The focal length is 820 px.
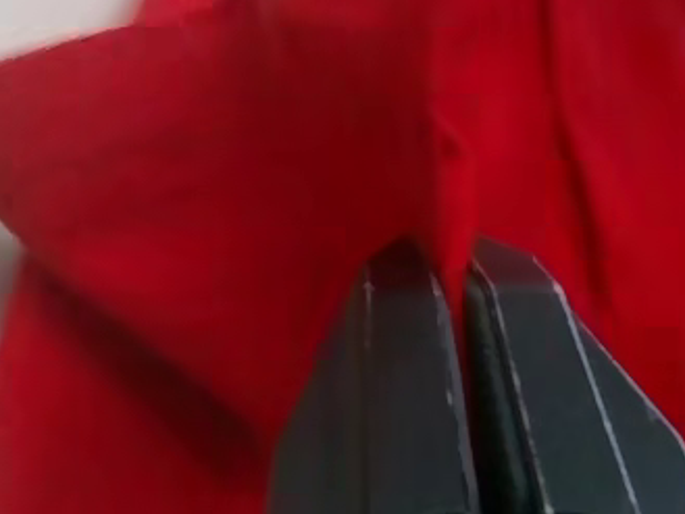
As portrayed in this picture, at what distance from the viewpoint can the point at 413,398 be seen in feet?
0.213

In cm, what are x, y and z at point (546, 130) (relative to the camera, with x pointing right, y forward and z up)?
(4.3, 17.3, 2.7)

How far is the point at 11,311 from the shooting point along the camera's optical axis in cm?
12.0

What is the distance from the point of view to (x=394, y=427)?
63 millimetres

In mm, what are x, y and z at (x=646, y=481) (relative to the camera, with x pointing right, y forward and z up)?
(22, 61, -16)

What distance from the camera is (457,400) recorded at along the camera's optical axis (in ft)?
0.214

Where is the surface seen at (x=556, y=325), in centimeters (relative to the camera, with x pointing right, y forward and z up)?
(1.8, 7.0, -0.6)

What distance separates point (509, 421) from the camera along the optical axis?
64 mm

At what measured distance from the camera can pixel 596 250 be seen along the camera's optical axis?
6.21 inches

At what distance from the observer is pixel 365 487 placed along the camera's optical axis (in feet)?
0.196

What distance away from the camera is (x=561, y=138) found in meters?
0.172

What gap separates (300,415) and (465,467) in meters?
0.015

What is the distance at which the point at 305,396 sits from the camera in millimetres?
70
